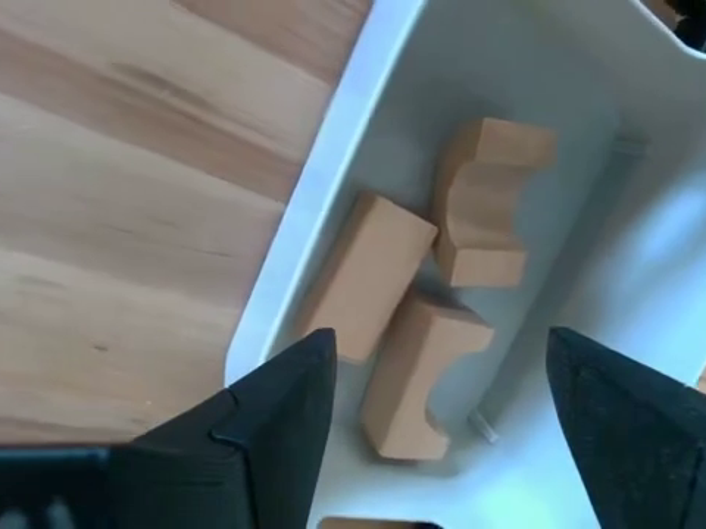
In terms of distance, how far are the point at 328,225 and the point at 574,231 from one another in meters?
0.115

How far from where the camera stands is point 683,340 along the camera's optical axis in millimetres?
159

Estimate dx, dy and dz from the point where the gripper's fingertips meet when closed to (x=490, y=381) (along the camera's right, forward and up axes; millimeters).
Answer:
(46, 121, -39)

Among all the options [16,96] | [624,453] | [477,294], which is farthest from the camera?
[477,294]

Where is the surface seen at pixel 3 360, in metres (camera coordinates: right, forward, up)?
(-0.115, 0.169, -0.032)

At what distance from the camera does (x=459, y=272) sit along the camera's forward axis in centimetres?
17.1

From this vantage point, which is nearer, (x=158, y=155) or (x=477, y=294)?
(x=158, y=155)

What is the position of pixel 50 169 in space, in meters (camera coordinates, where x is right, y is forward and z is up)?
(-0.092, 0.155, 0.029)

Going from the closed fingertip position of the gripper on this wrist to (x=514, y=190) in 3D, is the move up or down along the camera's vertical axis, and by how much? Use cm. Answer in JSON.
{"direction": "up", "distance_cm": 4.7}

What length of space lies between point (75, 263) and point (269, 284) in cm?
6.4

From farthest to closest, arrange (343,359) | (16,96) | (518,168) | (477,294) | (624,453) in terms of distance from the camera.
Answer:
(477,294) → (343,359) → (518,168) → (16,96) → (624,453)

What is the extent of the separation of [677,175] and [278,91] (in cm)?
15.7

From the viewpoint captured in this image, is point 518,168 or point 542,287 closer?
point 518,168

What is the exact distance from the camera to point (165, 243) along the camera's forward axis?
0.562 ft

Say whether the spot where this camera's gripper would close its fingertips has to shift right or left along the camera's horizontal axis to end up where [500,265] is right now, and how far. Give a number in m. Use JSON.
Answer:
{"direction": "right", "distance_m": 0.034}

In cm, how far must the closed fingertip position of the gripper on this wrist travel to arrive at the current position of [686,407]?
5.1

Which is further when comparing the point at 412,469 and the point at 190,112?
the point at 412,469

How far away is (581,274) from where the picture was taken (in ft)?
0.677

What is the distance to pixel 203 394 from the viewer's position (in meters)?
0.194

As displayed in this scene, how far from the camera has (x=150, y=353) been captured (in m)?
0.183

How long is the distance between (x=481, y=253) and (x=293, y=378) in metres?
0.110

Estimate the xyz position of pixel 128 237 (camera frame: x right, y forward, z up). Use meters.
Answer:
(-0.074, 0.167, 0.009)

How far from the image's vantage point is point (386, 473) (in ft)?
0.691

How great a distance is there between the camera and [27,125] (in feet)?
0.491

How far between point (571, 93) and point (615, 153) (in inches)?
1.47

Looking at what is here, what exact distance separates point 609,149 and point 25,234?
8.89 inches

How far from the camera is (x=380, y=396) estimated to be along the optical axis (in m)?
0.200
